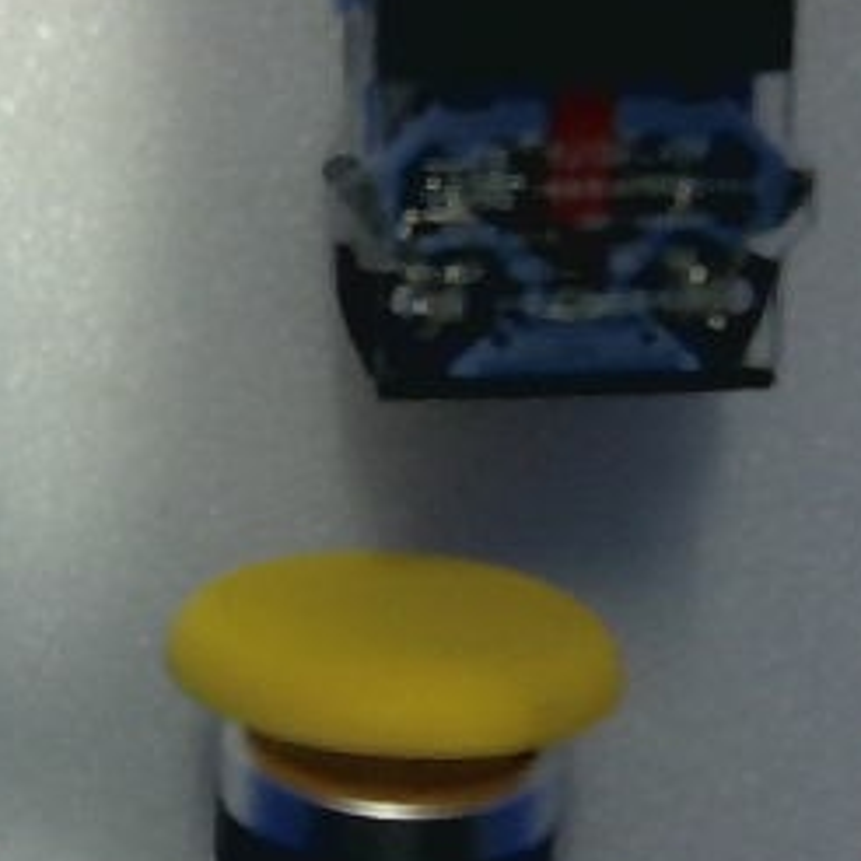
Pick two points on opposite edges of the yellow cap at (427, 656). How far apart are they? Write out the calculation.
Actual size: about 3.8 cm
Edge pixels: (169, 656), (617, 656)
Size in the image = 617 - 169 = 448 px
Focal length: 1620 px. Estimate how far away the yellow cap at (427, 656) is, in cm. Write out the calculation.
Depth = focal length * actual size / size in the image = 1620 * 3.8 / 448 = 13.7 cm
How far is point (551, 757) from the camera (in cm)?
13.2
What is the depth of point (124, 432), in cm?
15.9
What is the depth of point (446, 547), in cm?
16.2
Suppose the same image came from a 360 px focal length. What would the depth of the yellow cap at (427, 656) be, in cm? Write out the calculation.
Depth = focal length * actual size / size in the image = 360 * 3.8 / 448 = 3.1 cm
